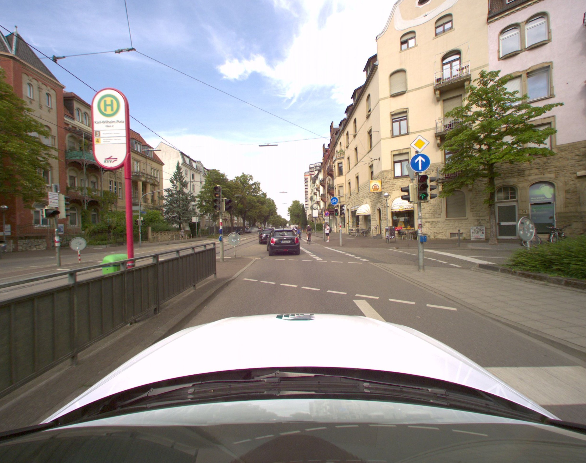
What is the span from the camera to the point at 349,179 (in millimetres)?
31517

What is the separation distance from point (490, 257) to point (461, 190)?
31.5 ft

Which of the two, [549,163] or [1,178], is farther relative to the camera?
[1,178]

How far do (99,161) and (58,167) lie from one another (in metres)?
29.7

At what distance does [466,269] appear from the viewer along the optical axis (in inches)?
306

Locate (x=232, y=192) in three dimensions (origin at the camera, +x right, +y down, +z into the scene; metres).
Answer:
(-13.63, -8.71, 51.60)

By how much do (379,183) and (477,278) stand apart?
1484 centimetres

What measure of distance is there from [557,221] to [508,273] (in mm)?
12952

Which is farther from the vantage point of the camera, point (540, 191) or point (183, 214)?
point (183, 214)

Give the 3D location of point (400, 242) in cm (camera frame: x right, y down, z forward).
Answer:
(793, 79, 1718)

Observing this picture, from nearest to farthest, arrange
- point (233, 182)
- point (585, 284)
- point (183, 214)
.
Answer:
point (585, 284) → point (183, 214) → point (233, 182)

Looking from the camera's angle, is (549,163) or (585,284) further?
(549,163)

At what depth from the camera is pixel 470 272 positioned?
696 cm

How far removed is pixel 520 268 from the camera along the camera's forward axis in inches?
243

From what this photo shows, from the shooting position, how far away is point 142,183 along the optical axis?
36.7 meters

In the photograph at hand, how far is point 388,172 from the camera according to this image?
1966 cm

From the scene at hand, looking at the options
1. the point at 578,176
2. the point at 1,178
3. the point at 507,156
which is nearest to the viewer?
the point at 507,156

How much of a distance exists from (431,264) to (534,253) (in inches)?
116

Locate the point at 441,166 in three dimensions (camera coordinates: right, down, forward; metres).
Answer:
(11.38, -4.95, 17.66)

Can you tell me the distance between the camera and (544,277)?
541 cm

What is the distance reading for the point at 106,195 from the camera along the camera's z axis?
2719 centimetres

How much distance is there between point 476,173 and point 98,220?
38.0m

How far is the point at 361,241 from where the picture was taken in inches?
781
